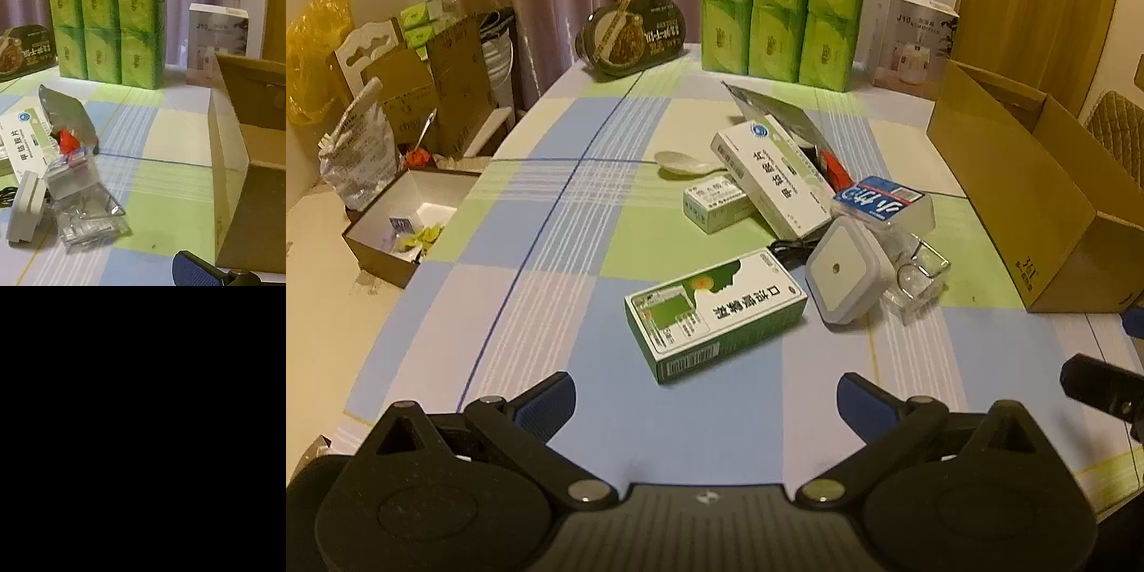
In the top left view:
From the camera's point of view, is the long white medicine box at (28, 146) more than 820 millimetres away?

Nope

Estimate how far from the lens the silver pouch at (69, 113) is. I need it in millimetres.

~452 millimetres

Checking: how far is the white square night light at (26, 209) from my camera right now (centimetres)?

~27.3 centimetres

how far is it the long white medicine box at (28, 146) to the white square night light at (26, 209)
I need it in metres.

~0.139 metres

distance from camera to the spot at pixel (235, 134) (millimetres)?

~288 millimetres

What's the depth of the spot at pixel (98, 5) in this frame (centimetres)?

~60.6 centimetres

